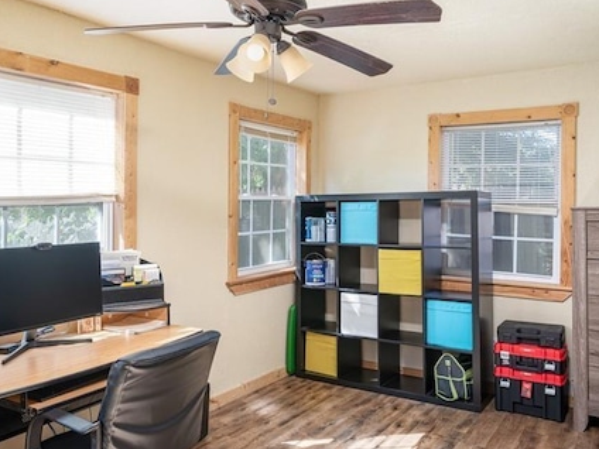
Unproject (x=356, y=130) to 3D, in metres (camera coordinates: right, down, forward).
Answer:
(0.55, -0.90, 4.98)

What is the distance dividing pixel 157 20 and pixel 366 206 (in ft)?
7.14

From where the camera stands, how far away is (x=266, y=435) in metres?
3.51

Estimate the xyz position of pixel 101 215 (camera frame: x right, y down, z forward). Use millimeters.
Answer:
(-1211, -59, 3264)

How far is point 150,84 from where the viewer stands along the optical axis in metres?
3.45

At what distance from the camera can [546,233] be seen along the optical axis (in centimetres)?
412

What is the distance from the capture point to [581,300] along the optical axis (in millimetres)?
3505

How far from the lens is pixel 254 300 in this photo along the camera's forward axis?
4.38 metres

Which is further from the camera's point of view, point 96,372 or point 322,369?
point 322,369

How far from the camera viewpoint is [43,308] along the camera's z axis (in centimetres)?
261

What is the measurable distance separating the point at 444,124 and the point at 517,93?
2.08 ft

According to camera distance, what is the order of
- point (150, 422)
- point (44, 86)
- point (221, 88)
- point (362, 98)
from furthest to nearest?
point (362, 98) > point (221, 88) > point (44, 86) > point (150, 422)

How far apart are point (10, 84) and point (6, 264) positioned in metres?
0.97

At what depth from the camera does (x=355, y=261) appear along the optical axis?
4734 millimetres

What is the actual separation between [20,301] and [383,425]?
2430mm

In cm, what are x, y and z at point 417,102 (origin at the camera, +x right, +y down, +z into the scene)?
(105, -109, 462)

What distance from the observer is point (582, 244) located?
11.4ft

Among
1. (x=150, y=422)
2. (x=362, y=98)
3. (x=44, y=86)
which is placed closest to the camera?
(x=150, y=422)

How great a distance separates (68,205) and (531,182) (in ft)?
11.1

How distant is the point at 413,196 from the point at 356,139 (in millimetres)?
1101

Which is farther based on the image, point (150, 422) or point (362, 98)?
point (362, 98)

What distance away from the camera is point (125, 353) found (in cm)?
262

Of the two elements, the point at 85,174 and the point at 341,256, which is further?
the point at 341,256
